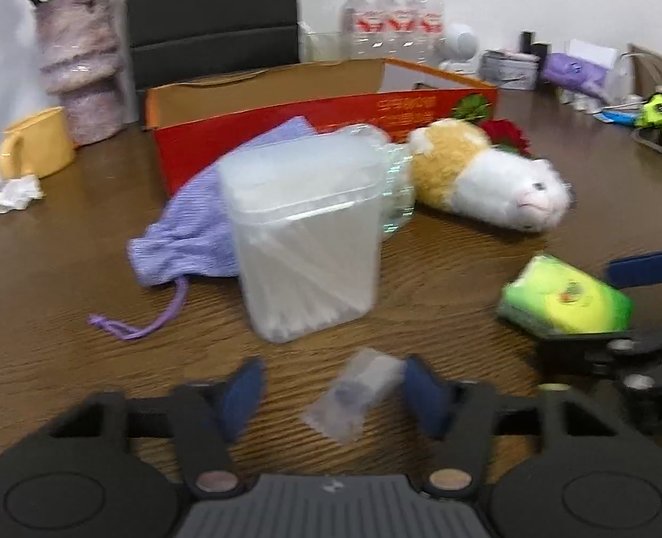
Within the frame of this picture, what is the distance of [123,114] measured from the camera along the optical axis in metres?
0.542

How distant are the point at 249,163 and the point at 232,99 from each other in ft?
1.199

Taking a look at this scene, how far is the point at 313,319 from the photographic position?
182 millimetres

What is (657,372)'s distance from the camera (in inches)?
3.76

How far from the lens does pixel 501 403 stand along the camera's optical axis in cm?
8.9

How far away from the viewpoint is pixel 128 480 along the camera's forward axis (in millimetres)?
55

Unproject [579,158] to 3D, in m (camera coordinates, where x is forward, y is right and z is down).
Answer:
(0.394, 0.295, -0.131)

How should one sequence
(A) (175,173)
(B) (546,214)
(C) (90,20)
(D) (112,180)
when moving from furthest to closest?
(C) (90,20), (D) (112,180), (A) (175,173), (B) (546,214)

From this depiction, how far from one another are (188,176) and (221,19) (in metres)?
0.349

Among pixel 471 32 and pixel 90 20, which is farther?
pixel 471 32

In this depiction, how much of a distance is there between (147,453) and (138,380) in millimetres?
43

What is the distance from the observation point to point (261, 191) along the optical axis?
14.2 cm

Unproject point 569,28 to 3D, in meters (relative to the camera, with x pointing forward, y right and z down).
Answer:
(0.759, 0.619, -0.626)

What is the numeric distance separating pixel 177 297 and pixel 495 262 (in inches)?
7.42

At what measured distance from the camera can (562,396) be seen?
0.084 metres

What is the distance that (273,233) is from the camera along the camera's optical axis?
14.5 cm

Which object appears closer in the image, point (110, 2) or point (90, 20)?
point (90, 20)

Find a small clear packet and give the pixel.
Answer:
[356, 398]
